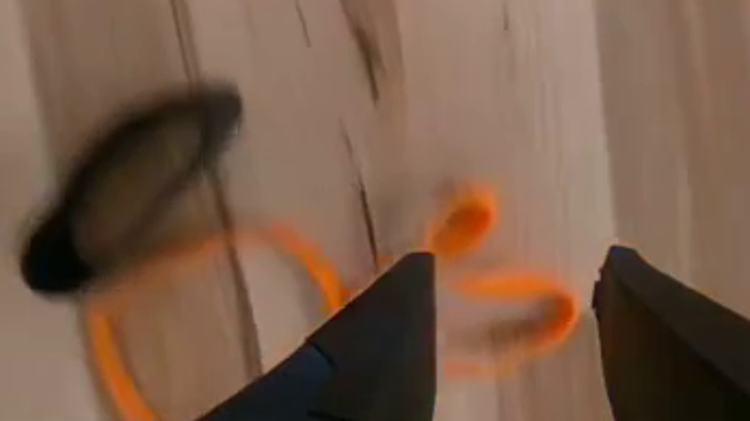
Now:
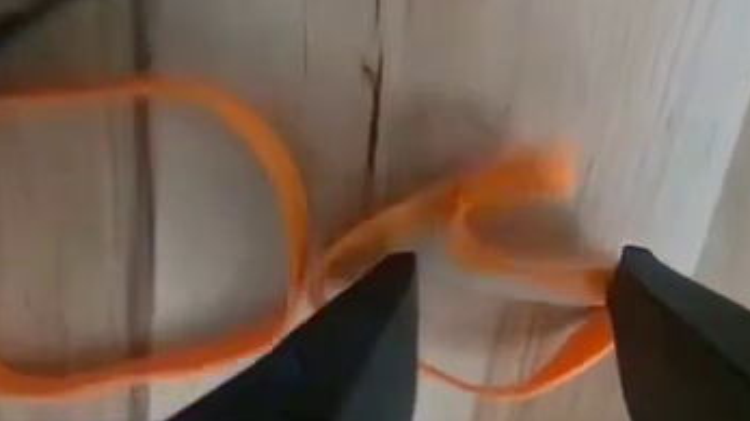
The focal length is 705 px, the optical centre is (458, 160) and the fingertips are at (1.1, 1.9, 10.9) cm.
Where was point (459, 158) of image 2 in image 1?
[425, 221]
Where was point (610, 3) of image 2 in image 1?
[488, 104]
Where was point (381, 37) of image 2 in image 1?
[357, 169]
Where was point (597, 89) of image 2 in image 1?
[499, 154]
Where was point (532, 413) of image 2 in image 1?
[540, 407]
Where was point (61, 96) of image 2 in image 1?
[186, 252]
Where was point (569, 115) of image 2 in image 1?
[486, 176]
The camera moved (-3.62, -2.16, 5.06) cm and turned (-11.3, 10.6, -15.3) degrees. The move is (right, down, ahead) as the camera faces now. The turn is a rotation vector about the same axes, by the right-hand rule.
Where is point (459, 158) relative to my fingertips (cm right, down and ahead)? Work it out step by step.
Same point in image 1: (425, 221)
Lens distortion: small
With the camera's turn undone = (425, 221) rotated by (11.3, -10.6, 15.3) degrees = (296, 53)
Shift in x = 296 - 459 = -163 px
Pixels from centre = 296 - 458 = -162 px
Depth = (focal length * move right - pixels from centre * move ahead) / shift = (705 * (-3.62) - (-162) * 5.06) / (-163) = (-2552.1 - (-819.72)) / (-163) = -1732.38 / (-163) = 10.6 cm
Right of the camera = (x - centre x) * depth / focal length = (459 - 458) * 10.6 / 705 = 0.0 cm
Down from the camera = (y - centre y) * depth / focal length = (158 - 160) * 10.6 / 705 = 0.0 cm
Offset = (right, down, depth) - fingertips = (0.0, 0.0, 10.6) - (1.1, 1.9, 10.9) = (-1.1, -1.9, -0.3) cm
Between the fingers? no
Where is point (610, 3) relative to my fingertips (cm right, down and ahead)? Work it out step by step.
Same point in image 1: (488, 104)
Lens distortion: small
With the camera's turn undone = (488, 104) rotated by (11.3, -10.6, 15.3) degrees = (390, -47)
Shift in x = 390 - 610 = -220 px
Pixels from centre = 390 - 458 = -68 px
Depth = (focal length * move right - pixels from centre * move ahead) / shift = (705 * (-3.62) - (-68) * 5.06) / (-220) = (-2552.1 - (-344.08)) / (-220) = -2208.02 / (-220) = 10.0 cm
Right of the camera = (x - centre x) * depth / focal length = (610 - 458) * 10.0 / 705 = 2.2 cm
Down from the camera = (y - centre y) * depth / focal length = (3 - 160) * 10.0 / 705 = -2.2 cm
Offset = (right, down, depth) - fingertips = (2.2, -2.2, 10.0) - (1.1, 1.9, 10.9) = (1.1, -4.1, -0.9) cm
Between the fingers? no
